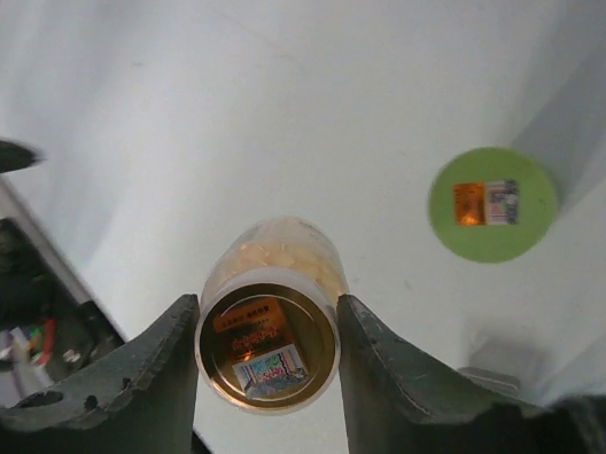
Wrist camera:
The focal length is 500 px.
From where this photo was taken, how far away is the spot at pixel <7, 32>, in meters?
0.534m
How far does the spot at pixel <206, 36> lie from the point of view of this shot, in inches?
15.9in
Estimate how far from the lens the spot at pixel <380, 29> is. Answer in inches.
13.2in
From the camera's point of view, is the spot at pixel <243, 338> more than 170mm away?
no
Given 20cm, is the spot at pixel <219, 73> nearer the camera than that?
no
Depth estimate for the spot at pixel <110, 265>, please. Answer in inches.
18.9in
